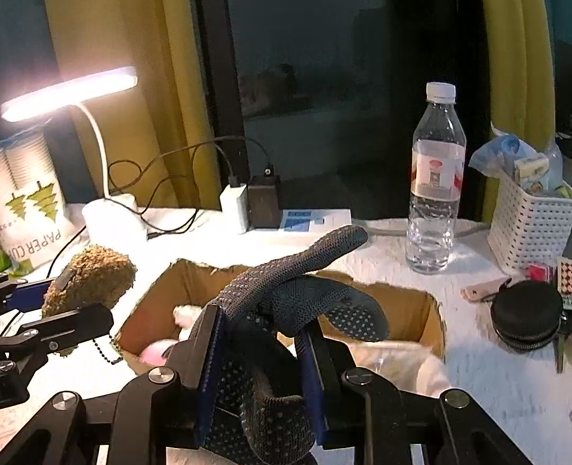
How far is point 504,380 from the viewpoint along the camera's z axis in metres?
0.24

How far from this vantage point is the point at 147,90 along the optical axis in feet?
1.81

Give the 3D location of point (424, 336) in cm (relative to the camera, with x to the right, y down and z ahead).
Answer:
(12.9, 9.6, 27.2)

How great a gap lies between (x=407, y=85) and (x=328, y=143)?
29.8 centimetres

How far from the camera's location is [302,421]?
0.10m

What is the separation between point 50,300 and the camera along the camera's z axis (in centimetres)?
14.6

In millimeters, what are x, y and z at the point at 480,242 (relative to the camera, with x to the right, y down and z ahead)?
(289, 16, 425)

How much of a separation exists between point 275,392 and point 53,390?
11.85 inches

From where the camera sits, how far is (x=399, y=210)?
1.05 meters

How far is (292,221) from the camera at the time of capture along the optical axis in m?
0.47

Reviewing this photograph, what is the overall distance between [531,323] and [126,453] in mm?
338

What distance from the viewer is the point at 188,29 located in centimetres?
49.6

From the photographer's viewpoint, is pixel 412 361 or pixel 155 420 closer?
pixel 155 420

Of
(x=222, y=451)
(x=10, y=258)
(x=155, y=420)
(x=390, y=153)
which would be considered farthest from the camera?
(x=390, y=153)

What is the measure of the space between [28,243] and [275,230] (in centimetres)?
40.0

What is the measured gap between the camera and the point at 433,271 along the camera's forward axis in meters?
0.38

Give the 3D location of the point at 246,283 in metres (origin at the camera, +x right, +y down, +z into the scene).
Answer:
(-0.015, 0.019, 0.122)

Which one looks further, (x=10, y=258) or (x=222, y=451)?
(x=10, y=258)

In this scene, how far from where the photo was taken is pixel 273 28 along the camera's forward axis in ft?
2.30

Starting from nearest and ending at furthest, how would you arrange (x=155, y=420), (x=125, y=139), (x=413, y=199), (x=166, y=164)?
(x=155, y=420)
(x=413, y=199)
(x=125, y=139)
(x=166, y=164)

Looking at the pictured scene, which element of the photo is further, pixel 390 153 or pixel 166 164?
pixel 390 153

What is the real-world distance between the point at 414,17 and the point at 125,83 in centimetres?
82.8

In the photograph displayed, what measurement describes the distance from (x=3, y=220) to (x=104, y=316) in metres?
0.41
